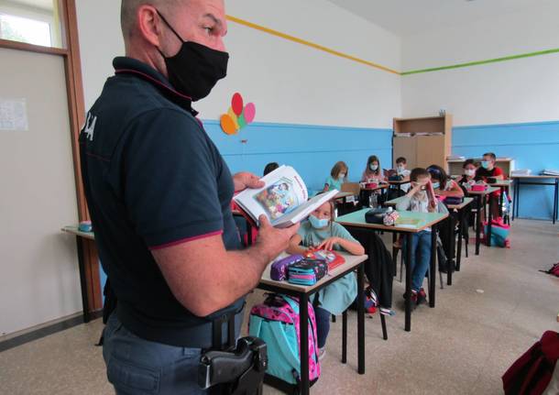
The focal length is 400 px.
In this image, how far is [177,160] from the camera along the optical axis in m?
0.62

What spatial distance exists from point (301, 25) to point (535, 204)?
512cm

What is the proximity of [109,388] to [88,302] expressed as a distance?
1171 mm

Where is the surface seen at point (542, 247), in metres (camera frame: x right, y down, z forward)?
(3.27, 0.63, 4.95)

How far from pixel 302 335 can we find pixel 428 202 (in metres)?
2.31

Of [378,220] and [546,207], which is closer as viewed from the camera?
[378,220]

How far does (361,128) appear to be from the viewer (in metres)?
7.18

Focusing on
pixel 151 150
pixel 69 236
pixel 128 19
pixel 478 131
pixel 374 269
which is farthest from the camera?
pixel 478 131

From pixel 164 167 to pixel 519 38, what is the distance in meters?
8.16

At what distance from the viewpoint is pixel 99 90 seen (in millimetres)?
3383

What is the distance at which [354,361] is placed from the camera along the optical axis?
248 cm

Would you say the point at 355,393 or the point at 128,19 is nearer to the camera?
the point at 128,19

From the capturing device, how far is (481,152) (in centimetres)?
747

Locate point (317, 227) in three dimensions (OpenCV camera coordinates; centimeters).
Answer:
(25, 20, 262)

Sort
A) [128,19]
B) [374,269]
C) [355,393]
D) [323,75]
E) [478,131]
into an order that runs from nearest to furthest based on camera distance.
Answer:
[128,19], [355,393], [374,269], [323,75], [478,131]

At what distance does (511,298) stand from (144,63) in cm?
362

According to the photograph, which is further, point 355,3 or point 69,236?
point 355,3

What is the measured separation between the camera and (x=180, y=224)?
24.2 inches

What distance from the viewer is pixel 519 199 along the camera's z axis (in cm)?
716

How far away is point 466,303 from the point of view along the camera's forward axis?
3.30m

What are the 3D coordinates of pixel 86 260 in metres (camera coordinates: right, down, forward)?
(-1.59, 0.52, 3.28)

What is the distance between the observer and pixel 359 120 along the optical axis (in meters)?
7.18

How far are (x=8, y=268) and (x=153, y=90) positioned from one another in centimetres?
290
